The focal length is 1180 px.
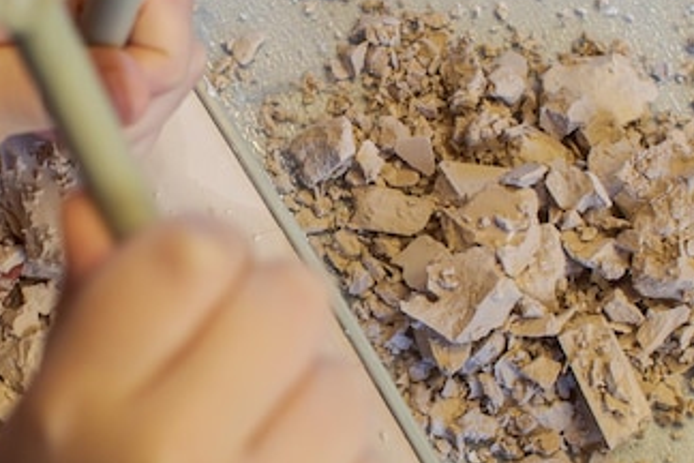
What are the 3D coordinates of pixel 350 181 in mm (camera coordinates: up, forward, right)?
(26, 610, 1)

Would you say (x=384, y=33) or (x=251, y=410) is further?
(x=384, y=33)

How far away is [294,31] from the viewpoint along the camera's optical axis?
2.12 ft

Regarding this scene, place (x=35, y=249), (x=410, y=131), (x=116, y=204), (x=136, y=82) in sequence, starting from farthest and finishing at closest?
(x=410, y=131) > (x=35, y=249) > (x=136, y=82) > (x=116, y=204)

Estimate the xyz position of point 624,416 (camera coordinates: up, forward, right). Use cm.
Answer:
(-9, 59, 14)

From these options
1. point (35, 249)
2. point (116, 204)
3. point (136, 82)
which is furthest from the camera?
point (35, 249)

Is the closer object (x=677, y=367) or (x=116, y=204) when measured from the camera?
(x=116, y=204)

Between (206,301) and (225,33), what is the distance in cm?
39

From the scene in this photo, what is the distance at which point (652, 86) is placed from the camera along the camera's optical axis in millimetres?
647

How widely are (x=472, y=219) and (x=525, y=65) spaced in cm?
10

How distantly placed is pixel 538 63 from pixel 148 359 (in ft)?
1.40

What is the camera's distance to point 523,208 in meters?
0.59

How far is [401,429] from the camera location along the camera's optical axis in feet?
1.80

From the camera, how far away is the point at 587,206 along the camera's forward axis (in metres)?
0.61

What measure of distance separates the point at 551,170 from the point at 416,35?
109mm

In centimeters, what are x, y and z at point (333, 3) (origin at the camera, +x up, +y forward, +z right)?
(13, 65, -1)

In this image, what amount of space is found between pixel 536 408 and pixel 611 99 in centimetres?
17

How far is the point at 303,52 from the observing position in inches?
25.3

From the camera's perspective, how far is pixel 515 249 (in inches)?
22.8

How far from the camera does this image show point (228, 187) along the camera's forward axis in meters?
0.56

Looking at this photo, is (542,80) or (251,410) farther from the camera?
(542,80)

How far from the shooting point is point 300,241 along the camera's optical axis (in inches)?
22.1

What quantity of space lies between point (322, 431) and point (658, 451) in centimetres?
37
